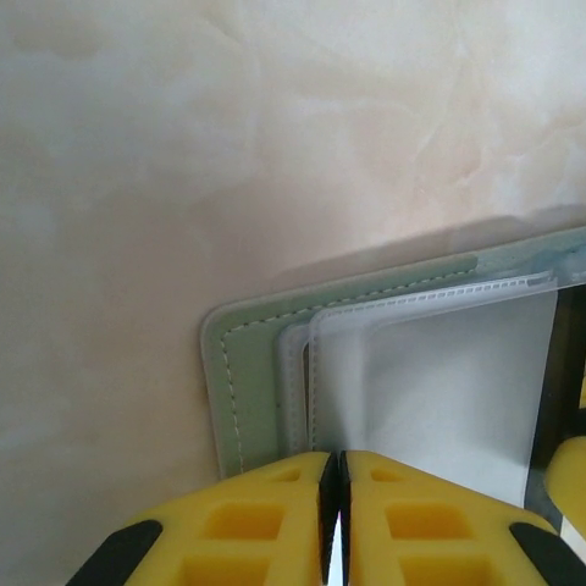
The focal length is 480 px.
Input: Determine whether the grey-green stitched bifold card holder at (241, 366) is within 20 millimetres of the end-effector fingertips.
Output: No.
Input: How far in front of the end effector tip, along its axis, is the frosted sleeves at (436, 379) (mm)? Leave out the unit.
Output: 17
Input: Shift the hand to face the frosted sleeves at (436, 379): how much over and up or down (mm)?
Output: right by 22, up by 10
